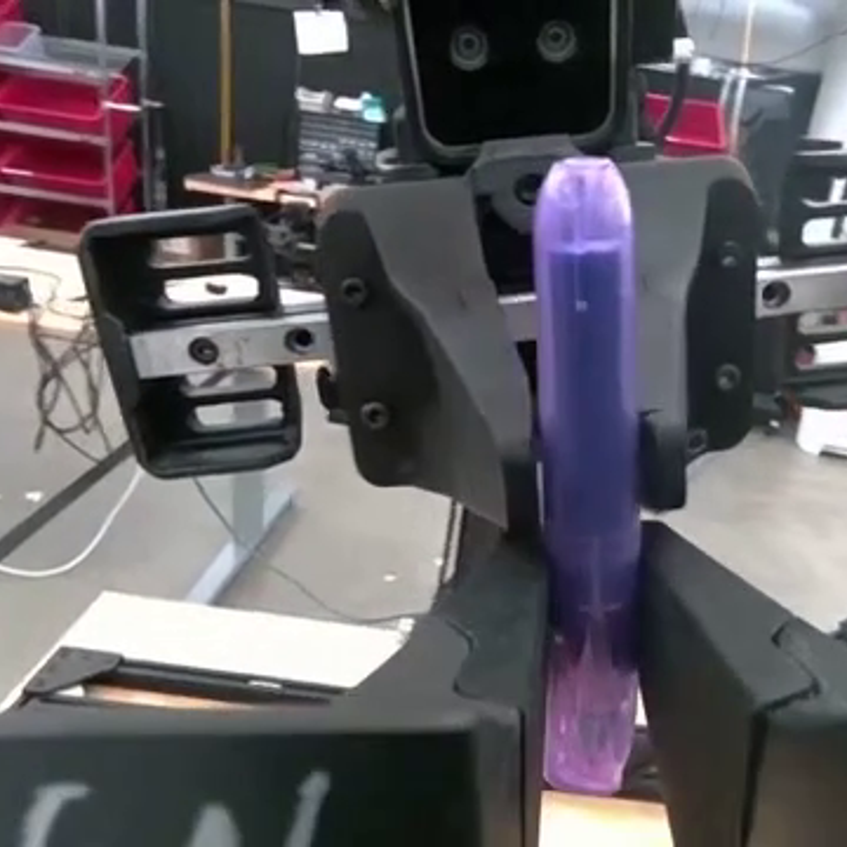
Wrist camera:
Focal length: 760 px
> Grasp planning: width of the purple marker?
Around 11mm, I'd say.
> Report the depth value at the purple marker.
I'd say 87mm.
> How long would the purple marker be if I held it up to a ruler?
Roughly 78mm.
